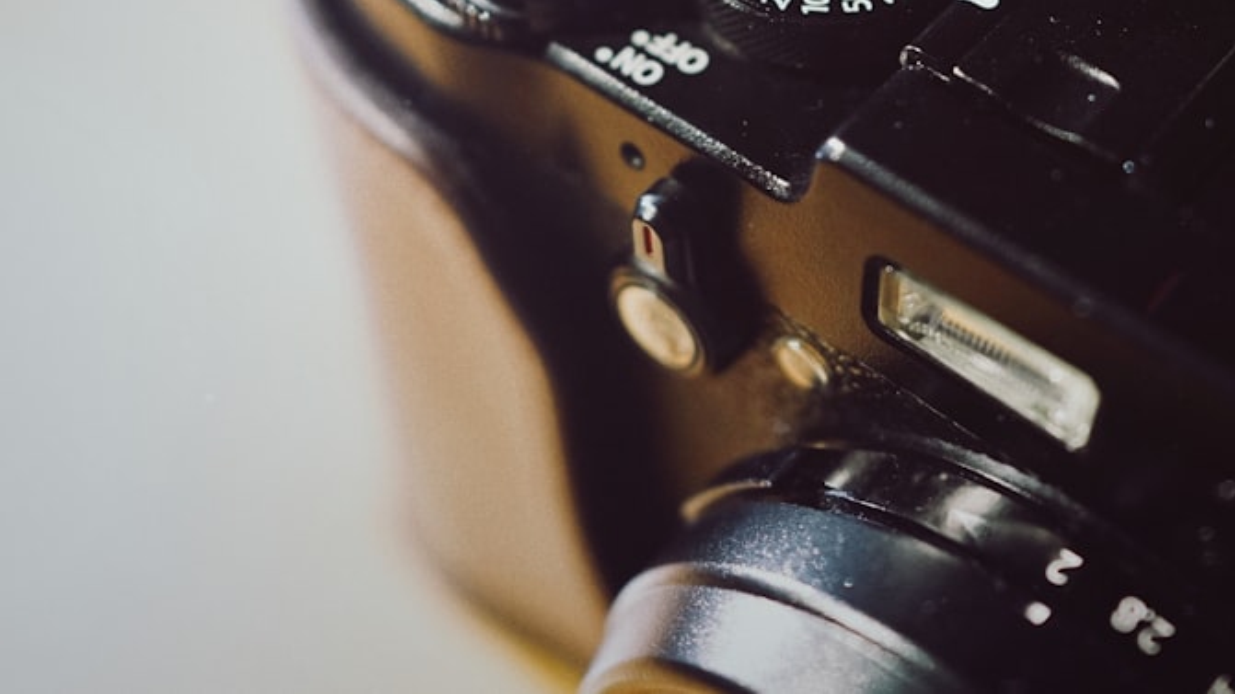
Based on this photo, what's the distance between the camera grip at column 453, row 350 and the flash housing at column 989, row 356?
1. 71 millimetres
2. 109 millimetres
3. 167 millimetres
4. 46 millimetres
4
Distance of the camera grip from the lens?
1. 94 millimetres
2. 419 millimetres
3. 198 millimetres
3
